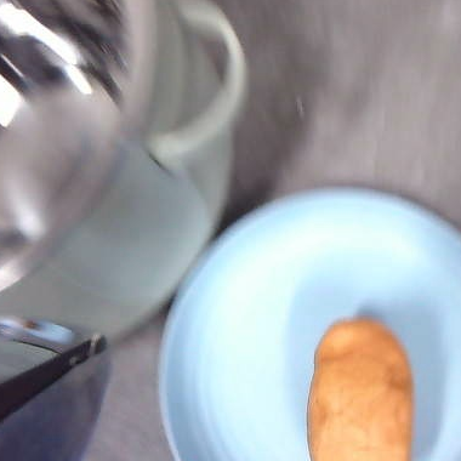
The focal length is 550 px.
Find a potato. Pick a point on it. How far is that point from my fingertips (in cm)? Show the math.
Where the fingertips would meet: at (304, 351), depth ~ 13.4 cm
Potato: at (360, 399), depth ~ 25.9 cm
Forward = object depth - fingertip depth = 25.9 - 13.4 = 12.5 cm
Right of the fingertips ~ 2.7 cm
Down from the fingertips ~ 4.7 cm
Distance = sqrt(forward**2 + right**2 + down**2) = sqrt(12.5**2 + 2.7**2 + 4.7**2) = 13.6 cm
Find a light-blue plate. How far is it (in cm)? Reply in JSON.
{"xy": [317, 259], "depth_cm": 33.3}
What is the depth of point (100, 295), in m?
0.261
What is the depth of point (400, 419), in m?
0.258
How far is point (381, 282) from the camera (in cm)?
32.7
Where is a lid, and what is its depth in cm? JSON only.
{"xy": [29, 70], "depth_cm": 36.2}
